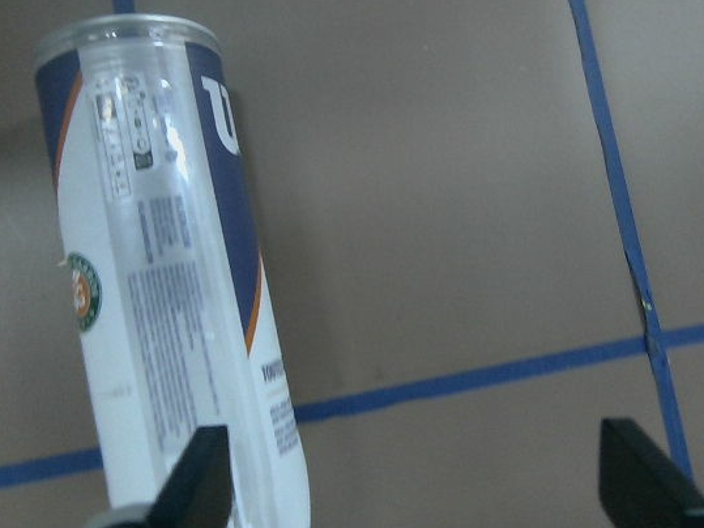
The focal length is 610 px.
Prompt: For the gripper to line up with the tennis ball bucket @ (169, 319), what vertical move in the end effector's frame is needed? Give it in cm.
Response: up by 1.7 centimetres

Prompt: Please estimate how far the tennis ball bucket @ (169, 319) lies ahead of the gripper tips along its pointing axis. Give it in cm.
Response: 5.3 centimetres

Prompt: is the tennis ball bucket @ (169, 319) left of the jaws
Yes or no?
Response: yes

